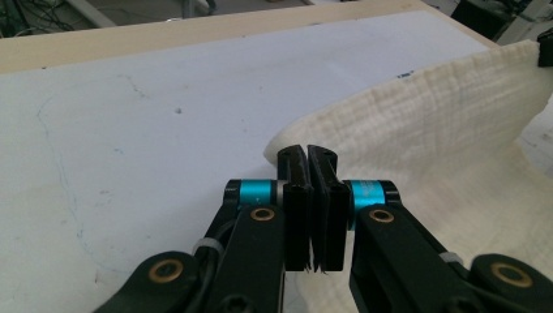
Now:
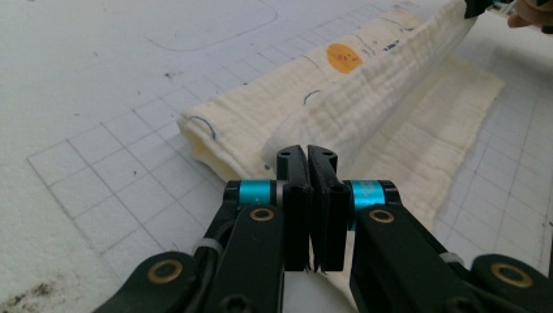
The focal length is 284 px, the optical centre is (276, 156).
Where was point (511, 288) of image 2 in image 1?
on the gripper
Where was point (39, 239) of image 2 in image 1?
out of view
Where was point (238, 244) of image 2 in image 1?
on the gripper
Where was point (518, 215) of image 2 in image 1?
out of view
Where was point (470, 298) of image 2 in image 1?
on the gripper
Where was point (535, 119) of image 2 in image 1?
out of view
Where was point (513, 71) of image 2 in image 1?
out of view
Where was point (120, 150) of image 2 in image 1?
out of view
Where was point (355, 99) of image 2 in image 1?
moved
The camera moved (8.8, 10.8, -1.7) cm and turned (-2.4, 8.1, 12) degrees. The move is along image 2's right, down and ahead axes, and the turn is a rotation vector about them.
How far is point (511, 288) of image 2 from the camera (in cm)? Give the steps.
Match in image 1: it moves with the camera, so can't triangulate
Depth ≈ 5.1 cm
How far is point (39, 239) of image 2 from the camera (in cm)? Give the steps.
Match in image 1: out of view, so can't triangulate
Depth ≈ 12.1 cm
